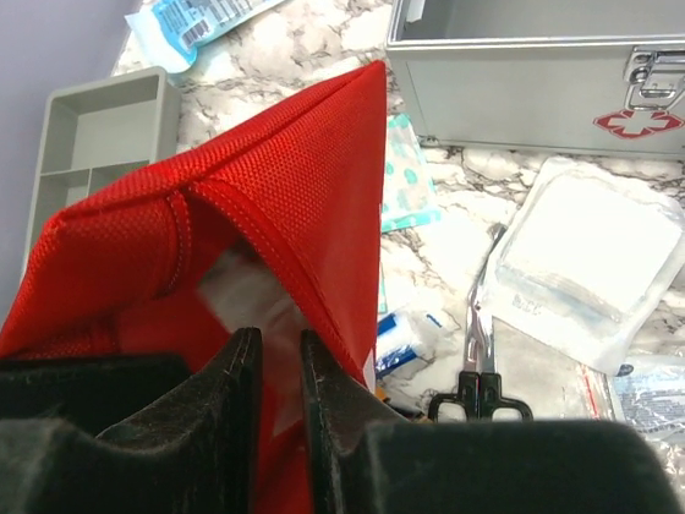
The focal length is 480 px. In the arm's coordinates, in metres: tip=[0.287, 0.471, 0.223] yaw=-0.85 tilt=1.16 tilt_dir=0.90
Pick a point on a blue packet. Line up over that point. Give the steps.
Blue packet: at (199, 12)
Going straight down, the gripper lands at: (405, 375)
Error right in the picture ≈ -0.152 m
Error up in the picture ≈ 0.325 m
Picture right, in the arm's axes = (cos(yaw), sin(yaw)) = (cos(-0.85), sin(-0.85)) = (0.660, -0.751)
Picture up, in the arm's axes = (-sin(yaw), cos(yaw)) = (0.751, 0.660)
Move = error right × picture right + error up × picture up = -0.152 × (0.660, -0.751) + 0.325 × (0.751, 0.660) = (0.144, 0.329) m
Target = tip + move = (0.287, 0.471) + (0.144, 0.329) = (0.431, 0.800) m
Distance to move = √(0.144² + 0.329²) = 0.359 m
Lined up before moving (within 0.02 m)? 0.359 ≥ 0.02, so no
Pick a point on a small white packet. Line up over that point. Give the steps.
Small white packet: at (588, 257)
Going straight down, the gripper lands at: (405, 375)
Error right in the picture ≈ 0.118 m
Error up in the picture ≈ 0.063 m
Picture right, in the arm's axes = (cos(yaw), sin(yaw)) = (cos(-0.85), sin(-0.85)) = (0.660, -0.751)
Picture up, in the arm's axes = (-sin(yaw), cos(yaw)) = (0.751, 0.660)
Move = error right × picture right + error up × picture up = 0.118 × (0.660, -0.751) + 0.063 × (0.751, 0.660) = (0.125, -0.047) m
Target = tip + move = (0.287, 0.471) + (0.125, -0.047) = (0.412, 0.424) m
Distance to move = √(0.125² + (-0.047)²) = 0.134 m
Lined up before moving (within 0.02 m)? 0.134 ≥ 0.02, so no
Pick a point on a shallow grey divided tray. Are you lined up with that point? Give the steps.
Shallow grey divided tray: at (113, 126)
Going straight down, the gripper lands at: (405, 375)
Error right in the picture ≈ -0.267 m
Error up in the picture ≈ 0.252 m
Picture right, in the arm's axes = (cos(yaw), sin(yaw)) = (cos(-0.85), sin(-0.85)) = (0.660, -0.751)
Picture up, in the arm's axes = (-sin(yaw), cos(yaw)) = (0.751, 0.660)
Move = error right × picture right + error up × picture up = -0.267 × (0.660, -0.751) + 0.252 × (0.751, 0.660) = (0.013, 0.367) m
Target = tip + move = (0.287, 0.471) + (0.013, 0.367) = (0.300, 0.838) m
Distance to move = √(0.013² + 0.367²) = 0.367 m
Lined up (within 0.02 m)? 0.367 ≥ 0.02, so no
